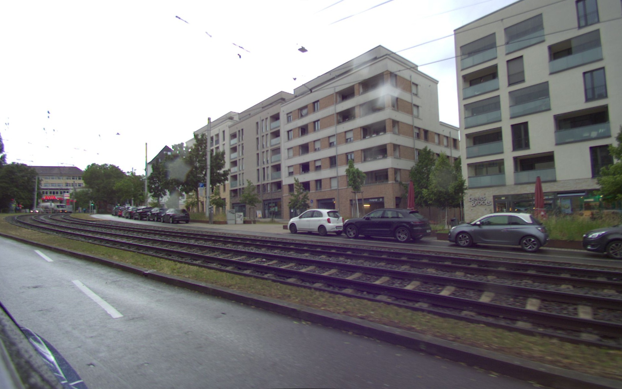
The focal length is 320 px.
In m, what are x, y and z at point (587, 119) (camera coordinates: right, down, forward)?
(25.32, -6.48, 29.12)

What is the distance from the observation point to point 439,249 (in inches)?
486

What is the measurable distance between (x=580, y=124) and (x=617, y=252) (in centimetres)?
1949

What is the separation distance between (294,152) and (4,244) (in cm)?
4106

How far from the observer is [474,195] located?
1209 inches

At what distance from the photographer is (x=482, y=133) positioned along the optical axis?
3208cm

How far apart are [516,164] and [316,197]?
2568cm

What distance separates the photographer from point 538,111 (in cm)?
2697

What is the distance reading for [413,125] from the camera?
41505 millimetres

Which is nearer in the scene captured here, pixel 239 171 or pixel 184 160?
pixel 184 160

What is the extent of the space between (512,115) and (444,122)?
1924 cm

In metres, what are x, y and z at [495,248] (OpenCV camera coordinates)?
(7.53, 2.13, 12.83)

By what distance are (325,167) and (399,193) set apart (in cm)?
1186

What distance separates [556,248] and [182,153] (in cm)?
3272

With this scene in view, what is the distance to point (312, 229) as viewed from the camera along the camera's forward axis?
19.0 m

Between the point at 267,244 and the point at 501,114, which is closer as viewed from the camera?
the point at 267,244

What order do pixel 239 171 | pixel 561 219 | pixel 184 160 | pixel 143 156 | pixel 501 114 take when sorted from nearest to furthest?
pixel 561 219 < pixel 501 114 < pixel 184 160 < pixel 143 156 < pixel 239 171

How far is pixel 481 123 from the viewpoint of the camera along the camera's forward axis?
30.3 metres

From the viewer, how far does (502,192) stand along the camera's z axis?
28851mm

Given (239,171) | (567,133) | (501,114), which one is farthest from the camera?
(239,171)

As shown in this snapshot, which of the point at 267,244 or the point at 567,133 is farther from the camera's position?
the point at 567,133

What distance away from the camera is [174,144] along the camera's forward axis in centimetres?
4139

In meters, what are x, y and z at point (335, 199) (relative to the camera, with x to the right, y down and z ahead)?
(4.01, 0.82, 44.42)
